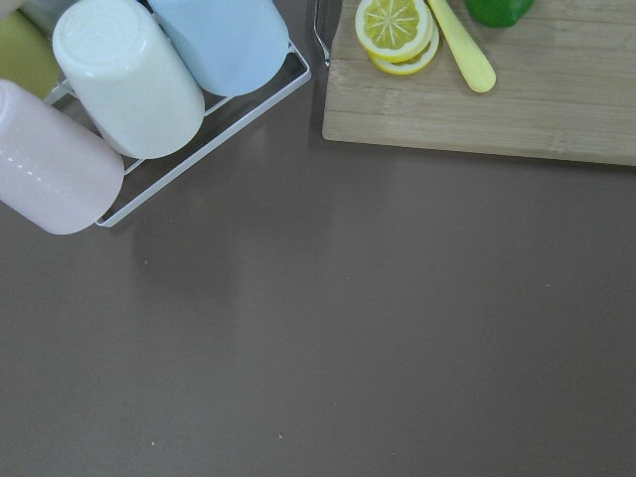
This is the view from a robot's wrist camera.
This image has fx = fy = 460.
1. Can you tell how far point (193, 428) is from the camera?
About 15.4 in.
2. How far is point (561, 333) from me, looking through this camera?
About 14.3 in.
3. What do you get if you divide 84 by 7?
Dividing 84 by 7 gives 12.
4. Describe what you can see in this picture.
A dark grey-brown surface fills most of the view. At the upper left, pastel-coloured cups rest upside down on a white wire rack, and at the upper right a wooden board holds lemon slices, something with a yellow handle and a green item that is partly cut off.
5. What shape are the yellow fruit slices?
Round and flat
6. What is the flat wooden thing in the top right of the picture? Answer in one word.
Board
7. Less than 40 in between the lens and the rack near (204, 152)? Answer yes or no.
Yes.
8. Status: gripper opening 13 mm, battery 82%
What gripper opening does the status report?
The gripper opening is reported as 13 mm.
